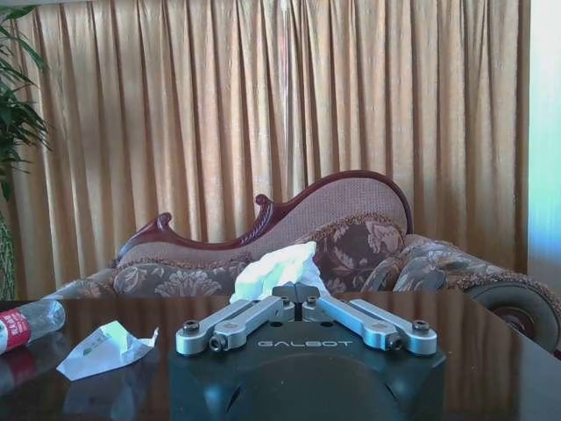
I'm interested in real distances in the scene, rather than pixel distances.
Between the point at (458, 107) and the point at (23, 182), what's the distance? The distance from the point at (458, 107) to the point at (23, 182) is 3.15 m.
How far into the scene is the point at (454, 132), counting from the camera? Looking through the camera, the point at (454, 132) is about 2.36 m away.
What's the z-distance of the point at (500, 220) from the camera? The camera depth at the point at (500, 220) is 2.38 m.
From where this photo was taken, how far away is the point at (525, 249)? The distance from the camera to the point at (525, 249) is 2.34 m.
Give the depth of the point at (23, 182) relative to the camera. In this image, the depth of the point at (23, 182) is roughly 2.50 m.
